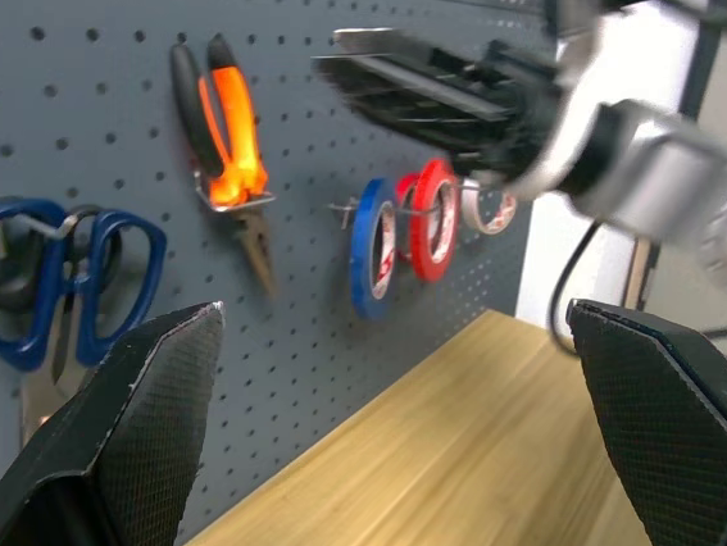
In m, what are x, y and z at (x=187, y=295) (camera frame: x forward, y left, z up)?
(0.330, 0.116, -0.015)

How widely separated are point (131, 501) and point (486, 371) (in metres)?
0.557

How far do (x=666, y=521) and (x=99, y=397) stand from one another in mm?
81

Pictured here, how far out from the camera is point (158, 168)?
0.953 ft

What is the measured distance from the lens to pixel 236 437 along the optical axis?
43.2 centimetres

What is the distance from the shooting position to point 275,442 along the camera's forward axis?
0.466 metres

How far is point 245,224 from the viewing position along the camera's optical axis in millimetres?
328

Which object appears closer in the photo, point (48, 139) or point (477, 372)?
point (48, 139)

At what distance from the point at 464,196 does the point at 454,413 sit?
23.3 cm

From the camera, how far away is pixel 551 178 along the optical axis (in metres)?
0.233

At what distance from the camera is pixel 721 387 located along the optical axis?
0.222 feet

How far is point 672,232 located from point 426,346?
0.424 metres

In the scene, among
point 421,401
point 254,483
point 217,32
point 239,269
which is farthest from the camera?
point 421,401

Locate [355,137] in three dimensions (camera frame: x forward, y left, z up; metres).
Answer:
(0.418, 0.007, 0.112)

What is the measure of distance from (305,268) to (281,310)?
0.132 ft

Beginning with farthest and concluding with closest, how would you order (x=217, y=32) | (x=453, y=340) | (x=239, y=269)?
(x=453, y=340), (x=239, y=269), (x=217, y=32)

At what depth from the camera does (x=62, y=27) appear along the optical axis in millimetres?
237

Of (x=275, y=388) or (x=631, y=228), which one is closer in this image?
(x=631, y=228)

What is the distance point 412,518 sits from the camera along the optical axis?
0.410 meters

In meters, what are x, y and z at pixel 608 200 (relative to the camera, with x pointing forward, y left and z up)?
(0.245, -0.118, 0.035)

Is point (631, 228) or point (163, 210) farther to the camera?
point (163, 210)

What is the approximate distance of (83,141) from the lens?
0.257 meters

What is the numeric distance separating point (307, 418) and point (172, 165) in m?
0.290
